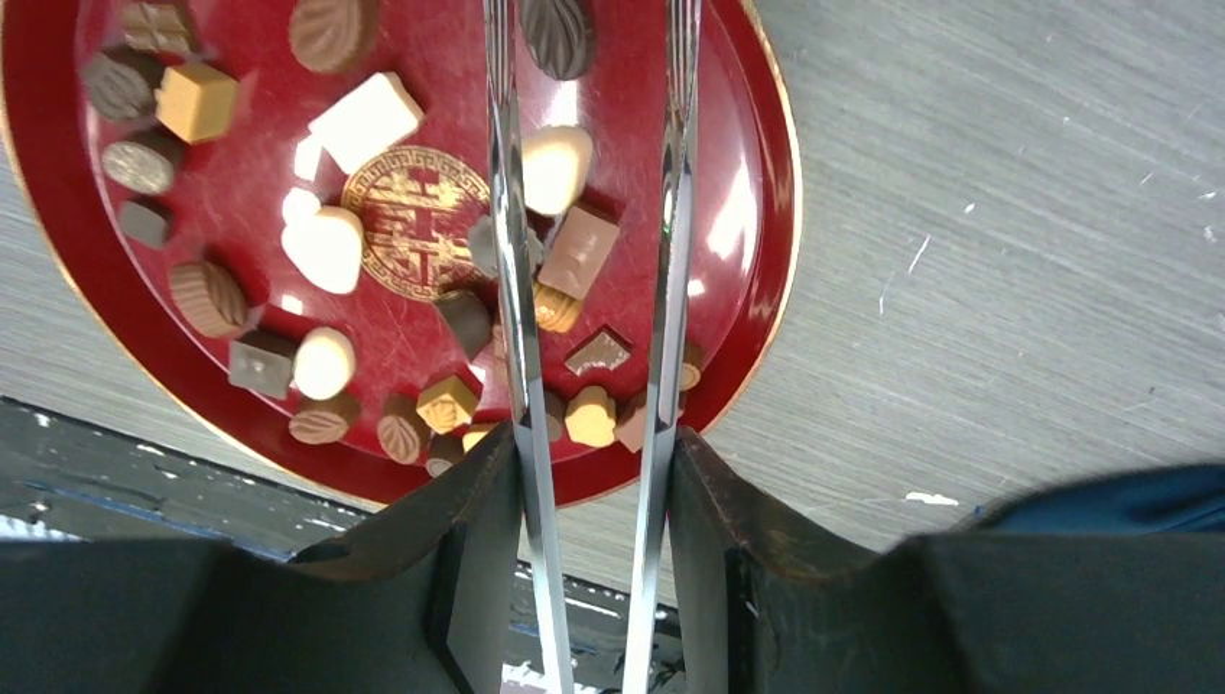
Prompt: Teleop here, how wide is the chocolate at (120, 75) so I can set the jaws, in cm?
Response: 2.5 cm

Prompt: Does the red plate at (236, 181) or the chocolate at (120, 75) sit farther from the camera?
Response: the red plate

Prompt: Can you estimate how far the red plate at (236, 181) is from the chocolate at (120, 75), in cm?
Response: 5.0 cm

